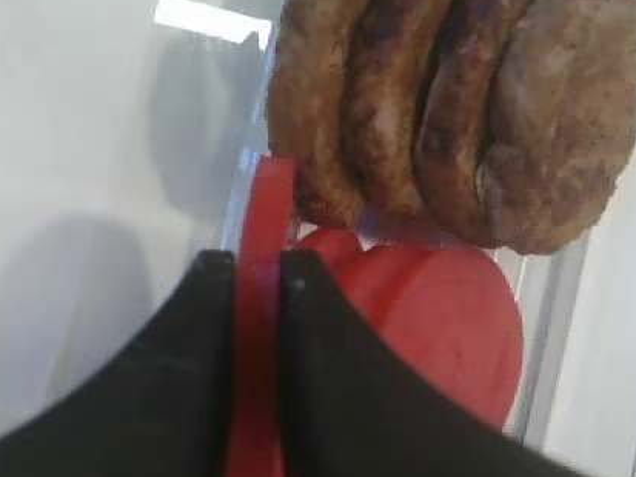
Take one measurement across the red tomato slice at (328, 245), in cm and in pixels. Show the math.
Physical size ≈ 1.1 cm
Endpoints: (318, 229), (339, 261)
Size in the image = sqrt((339 - 318)^2 + (261 - 229)^2) = 38 px
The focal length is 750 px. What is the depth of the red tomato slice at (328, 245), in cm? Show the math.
Distance from the camera = focal length * physical size / size in the image = 750 * 1.1 / 38 = 21.7 cm
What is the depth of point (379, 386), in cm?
7.7
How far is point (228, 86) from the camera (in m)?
0.261
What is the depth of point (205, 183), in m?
0.259
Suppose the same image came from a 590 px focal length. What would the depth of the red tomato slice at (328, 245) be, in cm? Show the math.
Distance from the camera = focal length * physical size / size in the image = 590 * 1.1 / 38 = 17.1 cm
